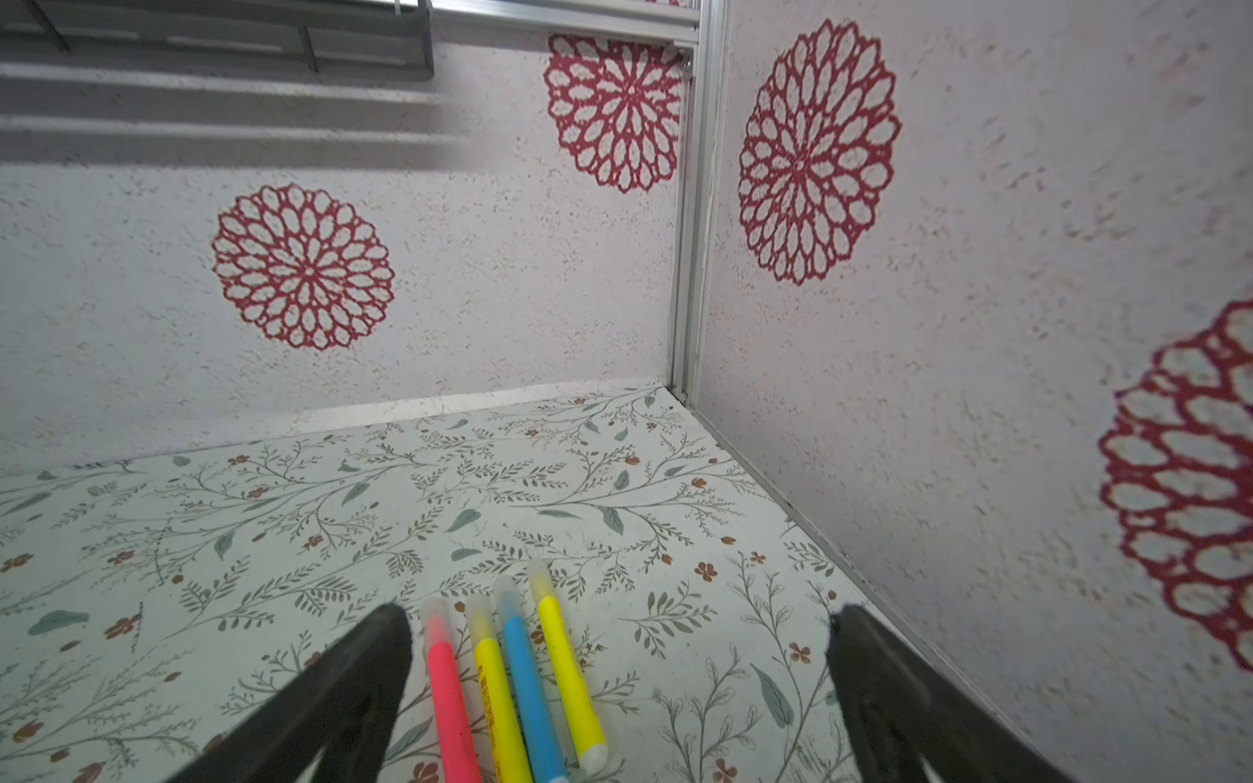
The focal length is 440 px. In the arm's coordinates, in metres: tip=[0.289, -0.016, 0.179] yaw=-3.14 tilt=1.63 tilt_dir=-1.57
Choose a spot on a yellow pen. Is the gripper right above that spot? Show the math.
Yellow pen: pixel (581, 716)
Spot straight below the gripper: below the picture
Error right in the picture ≈ -0.022 m
Error up in the picture ≈ 0.081 m
Picture right, in the arm's axes = (cos(yaw), sin(yaw)) = (cos(-3.14), sin(-3.14)) = (-1.000, -0.002)
Picture up, in the arm's axes = (-sin(yaw), cos(yaw)) = (0.002, -1.000)
Move = error right × picture right + error up × picture up = -0.022 × (-1.000, -0.002) + 0.081 × (0.002, -1.000) = (0.022, -0.081) m
New position = tip + move = (0.289, -0.016) + (0.022, -0.081) = (0.311, -0.097) m
Distance to move = √(0.022² + (-0.081)²) = 0.084 m
Lined up (within 0.02 m)? 0.084 ≥ 0.02, so no
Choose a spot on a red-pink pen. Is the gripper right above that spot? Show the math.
Red-pink pen: pixel (441, 659)
Spot straight below the gripper: below the picture
Error right in the picture ≈ -0.108 m
Error up in the picture ≈ 0.112 m
Picture right, in the arm's axes = (cos(yaw), sin(yaw)) = (cos(-3.14), sin(-3.14)) = (-1.000, -0.002)
Picture up, in the arm's axes = (-sin(yaw), cos(yaw)) = (0.002, -1.000)
Move = error right × picture right + error up × picture up = -0.108 × (-1.000, -0.002) + 0.112 × (0.002, -1.000) = (0.108, -0.112) m
New position = tip + move = (0.289, -0.016) + (0.108, -0.112) = (0.397, -0.128) m
Distance to move = √(0.108² + (-0.112)²) = 0.156 m
Lined up (within 0.02 m)? 0.156 ≥ 0.02, so no
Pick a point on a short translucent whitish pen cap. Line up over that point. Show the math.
Short translucent whitish pen cap: pixel (433, 613)
Spot straight below the gripper: below the picture
Error right in the picture ≈ -0.125 m
Error up in the picture ≈ 0.142 m
Picture right, in the arm's axes = (cos(yaw), sin(yaw)) = (cos(-3.14), sin(-3.14)) = (-1.000, -0.002)
Picture up, in the arm's axes = (-sin(yaw), cos(yaw)) = (0.002, -1.000)
Move = error right × picture right + error up × picture up = -0.125 × (-1.000, -0.002) + 0.142 × (0.002, -1.000) = (0.125, -0.142) m
New position = tip + move = (0.289, -0.016) + (0.125, -0.142) = (0.414, -0.158) m
Distance to move = √(0.125² + (-0.142)²) = 0.189 m
Lined up before the move (within 0.02 m)? 0.189 ≥ 0.02, so no
